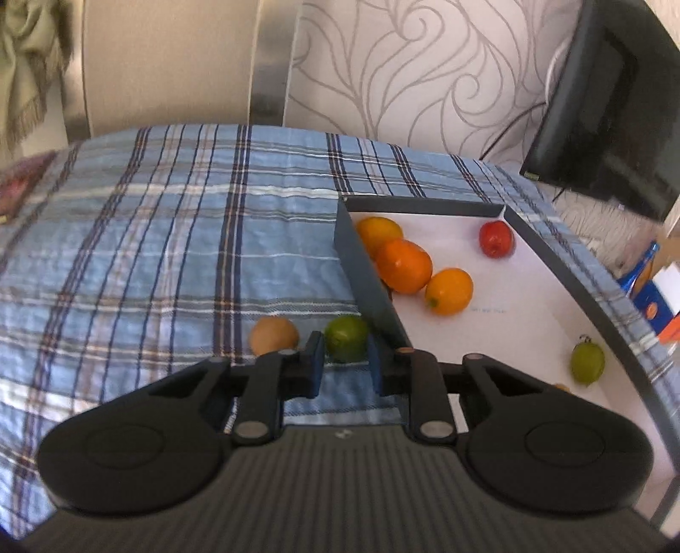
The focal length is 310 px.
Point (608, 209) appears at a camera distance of 76.4 cm.
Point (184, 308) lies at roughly 17.6 cm from the camera.
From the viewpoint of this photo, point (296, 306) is 19.6 cm away.
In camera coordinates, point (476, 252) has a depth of 26.9 cm.
